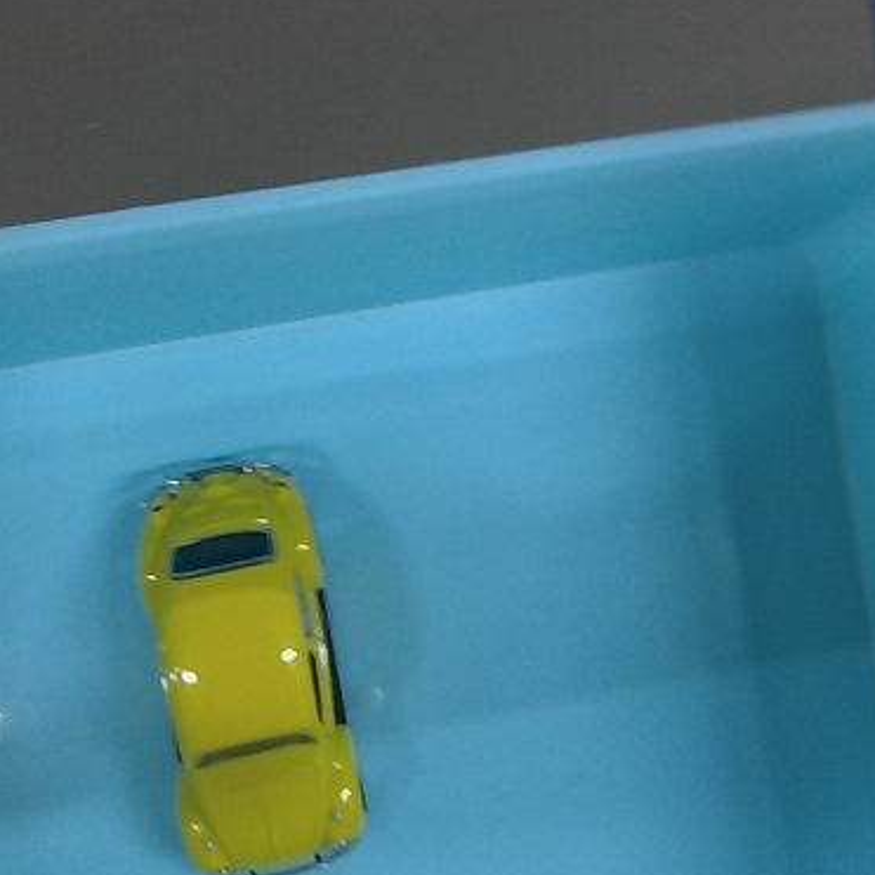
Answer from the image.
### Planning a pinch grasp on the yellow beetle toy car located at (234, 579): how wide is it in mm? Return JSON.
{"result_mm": 42}

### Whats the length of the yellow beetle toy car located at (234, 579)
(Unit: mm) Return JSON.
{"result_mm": 104}

